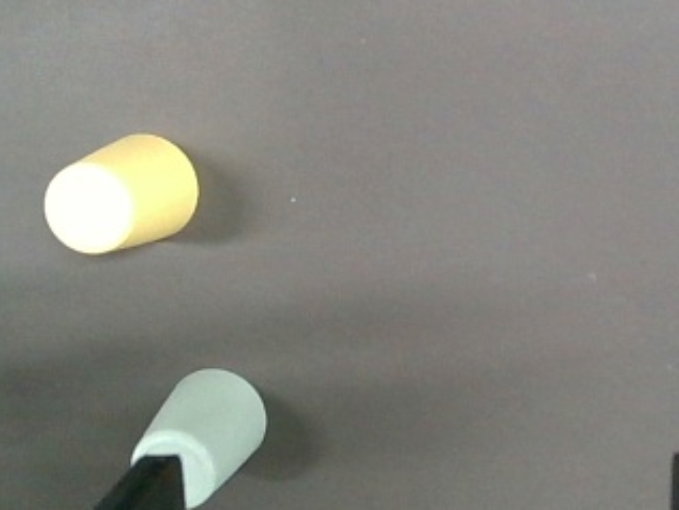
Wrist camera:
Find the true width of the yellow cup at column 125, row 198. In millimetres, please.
67
